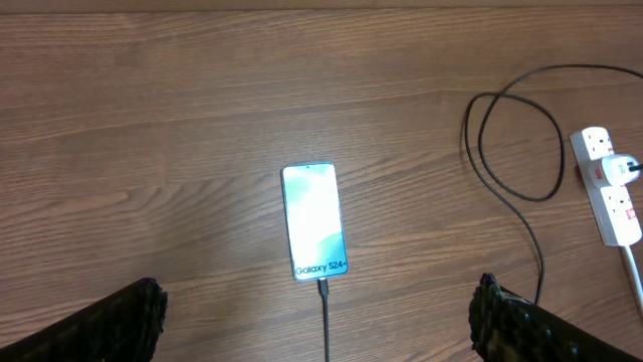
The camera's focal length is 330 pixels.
- Reading the image from its left edge, does the phone at x=308, y=180 come later than the socket at x=613, y=206?
- No.
- In this photo, which way should my eyes move to go from the socket at x=613, y=206 to the phone at x=308, y=180, left or right?
- Left.
